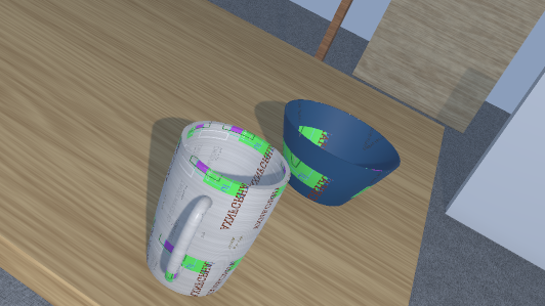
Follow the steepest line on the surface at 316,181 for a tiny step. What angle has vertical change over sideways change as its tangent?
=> around 67 degrees
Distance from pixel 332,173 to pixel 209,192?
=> around 0.264 metres
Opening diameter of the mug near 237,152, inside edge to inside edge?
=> around 0.086 metres
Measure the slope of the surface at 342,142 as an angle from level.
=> around 67 degrees
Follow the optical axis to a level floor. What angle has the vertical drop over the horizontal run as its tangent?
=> around 26 degrees
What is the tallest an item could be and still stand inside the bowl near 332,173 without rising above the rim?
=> around 0.080 metres
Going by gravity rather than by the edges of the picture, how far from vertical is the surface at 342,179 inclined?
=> around 22 degrees
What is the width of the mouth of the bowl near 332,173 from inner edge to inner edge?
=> around 0.159 metres
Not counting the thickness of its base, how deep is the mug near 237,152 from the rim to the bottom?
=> around 0.121 metres
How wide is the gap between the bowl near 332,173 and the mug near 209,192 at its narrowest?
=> around 0.152 metres
